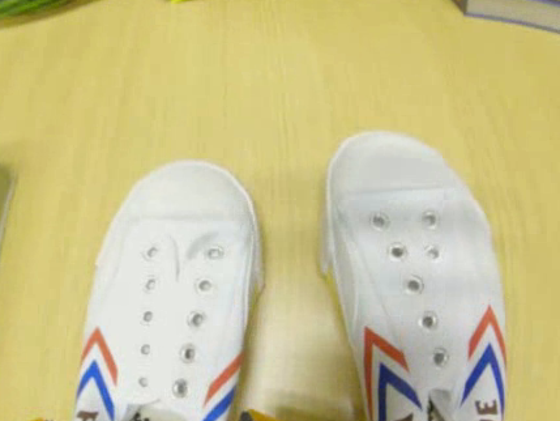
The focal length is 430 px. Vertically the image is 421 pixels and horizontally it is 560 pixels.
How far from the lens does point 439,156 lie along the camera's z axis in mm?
216

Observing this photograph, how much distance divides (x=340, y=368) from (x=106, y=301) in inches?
5.13

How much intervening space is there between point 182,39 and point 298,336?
292mm

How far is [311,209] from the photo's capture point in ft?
0.851

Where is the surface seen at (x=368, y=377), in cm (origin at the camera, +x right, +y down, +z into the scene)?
(4.2, 7.7, 16.8)

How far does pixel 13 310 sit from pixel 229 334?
0.166 meters

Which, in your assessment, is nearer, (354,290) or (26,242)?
(354,290)

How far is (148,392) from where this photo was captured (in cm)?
17.3

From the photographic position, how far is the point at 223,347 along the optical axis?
0.182 meters

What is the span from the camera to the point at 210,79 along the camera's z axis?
0.319 metres

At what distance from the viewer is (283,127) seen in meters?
0.290

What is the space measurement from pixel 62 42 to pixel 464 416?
0.474m

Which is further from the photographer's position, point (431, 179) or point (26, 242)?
point (26, 242)

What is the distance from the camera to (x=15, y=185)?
0.290 meters

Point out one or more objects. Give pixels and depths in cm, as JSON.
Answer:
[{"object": "round wooden table", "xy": [312, 83], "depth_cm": 30.7}]

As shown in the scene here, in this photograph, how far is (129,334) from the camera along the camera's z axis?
0.610 ft

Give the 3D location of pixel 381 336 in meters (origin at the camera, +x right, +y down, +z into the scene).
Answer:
(0.045, 0.057, 0.170)
